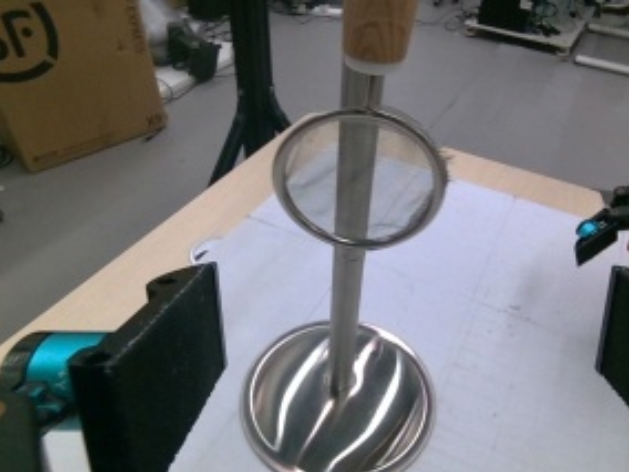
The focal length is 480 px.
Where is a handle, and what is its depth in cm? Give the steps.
Pixel: (364, 29)
Endpoints: (344, 37), (408, 37)
Size in pixels = 408 − 344 = 64 px
Real size ≈ 2.5 cm
Depth = focal length × real size ÷ size in pixels = 480 × 2.5 ÷ 64 = 18.8 cm
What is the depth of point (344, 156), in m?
0.226
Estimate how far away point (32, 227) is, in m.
1.413
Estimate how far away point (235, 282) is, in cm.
45.3
